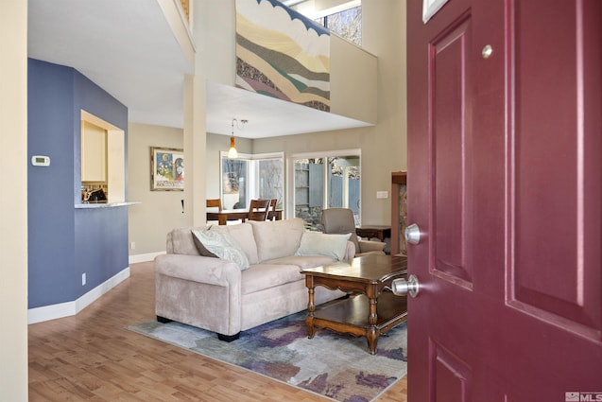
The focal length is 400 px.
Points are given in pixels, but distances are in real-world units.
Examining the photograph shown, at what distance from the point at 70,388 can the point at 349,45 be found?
19.2 ft

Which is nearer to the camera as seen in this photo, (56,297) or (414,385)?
(414,385)

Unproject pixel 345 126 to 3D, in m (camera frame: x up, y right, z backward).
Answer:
(1.37, 0.82, -7.37)

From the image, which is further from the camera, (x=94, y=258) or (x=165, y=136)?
(x=165, y=136)

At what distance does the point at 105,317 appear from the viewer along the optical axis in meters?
3.95

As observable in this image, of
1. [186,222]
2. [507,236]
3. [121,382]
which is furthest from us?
[186,222]

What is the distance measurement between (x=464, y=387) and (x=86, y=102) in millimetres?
4686

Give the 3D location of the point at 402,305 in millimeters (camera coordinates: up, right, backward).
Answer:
(-902, 878, -3487)

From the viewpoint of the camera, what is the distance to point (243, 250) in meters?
4.10

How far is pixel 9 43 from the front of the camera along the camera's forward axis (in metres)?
1.53

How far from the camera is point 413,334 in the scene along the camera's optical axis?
1.04m

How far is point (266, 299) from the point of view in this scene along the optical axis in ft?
11.4

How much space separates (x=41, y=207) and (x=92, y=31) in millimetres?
1800

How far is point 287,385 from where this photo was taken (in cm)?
246

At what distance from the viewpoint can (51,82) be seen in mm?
3937

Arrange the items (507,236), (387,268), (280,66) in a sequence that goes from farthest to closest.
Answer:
(280,66), (387,268), (507,236)

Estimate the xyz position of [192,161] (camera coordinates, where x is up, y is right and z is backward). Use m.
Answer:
(0.42, -1.14, -4.21)

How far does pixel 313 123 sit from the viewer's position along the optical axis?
7.03 metres

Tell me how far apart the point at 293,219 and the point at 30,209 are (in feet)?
8.95

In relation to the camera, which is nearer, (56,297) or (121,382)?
(121,382)

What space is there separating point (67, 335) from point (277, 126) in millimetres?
4906

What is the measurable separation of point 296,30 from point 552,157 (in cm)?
530

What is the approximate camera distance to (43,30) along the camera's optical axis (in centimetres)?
307
